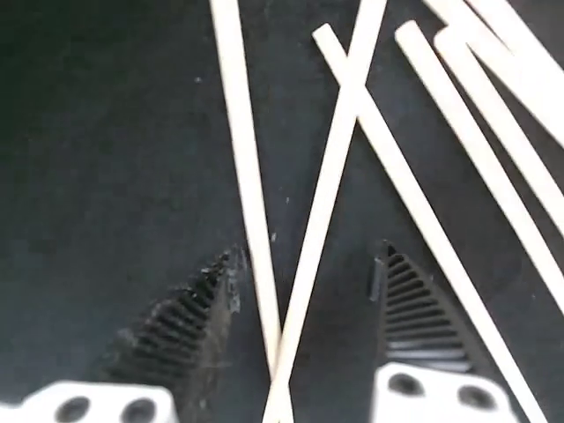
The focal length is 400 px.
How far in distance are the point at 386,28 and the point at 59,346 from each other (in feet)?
0.473

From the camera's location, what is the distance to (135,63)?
105mm

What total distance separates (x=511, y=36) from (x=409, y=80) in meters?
0.029

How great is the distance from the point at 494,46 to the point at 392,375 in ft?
0.298

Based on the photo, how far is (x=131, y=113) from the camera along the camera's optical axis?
110 millimetres

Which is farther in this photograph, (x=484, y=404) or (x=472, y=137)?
(x=472, y=137)

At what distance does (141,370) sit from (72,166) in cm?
6.2

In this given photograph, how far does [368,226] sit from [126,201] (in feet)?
0.248

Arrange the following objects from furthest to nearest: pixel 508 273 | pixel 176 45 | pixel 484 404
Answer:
1. pixel 508 273
2. pixel 176 45
3. pixel 484 404

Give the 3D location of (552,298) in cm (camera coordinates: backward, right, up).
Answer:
(-14.7, 10.1, -3.4)

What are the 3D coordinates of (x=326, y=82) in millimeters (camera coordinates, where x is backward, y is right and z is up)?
(-110, 14, 34)

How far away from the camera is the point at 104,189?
0.118 m

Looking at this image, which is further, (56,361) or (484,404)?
(56,361)

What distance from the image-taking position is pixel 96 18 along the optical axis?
101 millimetres

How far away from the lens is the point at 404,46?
4.25 inches

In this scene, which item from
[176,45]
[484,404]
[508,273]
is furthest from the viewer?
[508,273]

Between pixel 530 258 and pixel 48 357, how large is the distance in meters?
0.170

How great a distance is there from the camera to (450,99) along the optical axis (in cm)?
11.4

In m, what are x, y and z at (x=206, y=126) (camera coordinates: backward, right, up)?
(-0.113, -0.020, 0.022)

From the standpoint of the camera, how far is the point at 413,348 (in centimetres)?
8.7

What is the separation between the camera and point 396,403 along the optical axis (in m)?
0.072

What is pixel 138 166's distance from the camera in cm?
11.6
